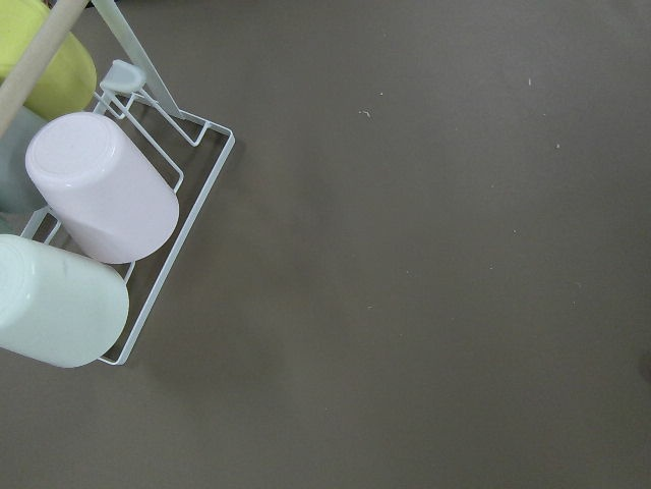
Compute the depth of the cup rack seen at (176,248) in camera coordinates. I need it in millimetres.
416
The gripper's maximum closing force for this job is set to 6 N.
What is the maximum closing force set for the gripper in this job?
The maximum closing force is set to 6 N.
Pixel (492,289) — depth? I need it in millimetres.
416
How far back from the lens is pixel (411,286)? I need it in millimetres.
416
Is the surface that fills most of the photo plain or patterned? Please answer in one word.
Plain
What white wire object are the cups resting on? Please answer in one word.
Rack
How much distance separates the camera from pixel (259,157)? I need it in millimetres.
446
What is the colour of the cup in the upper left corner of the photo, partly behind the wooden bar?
The cup in the upper left corner is yellow-green.
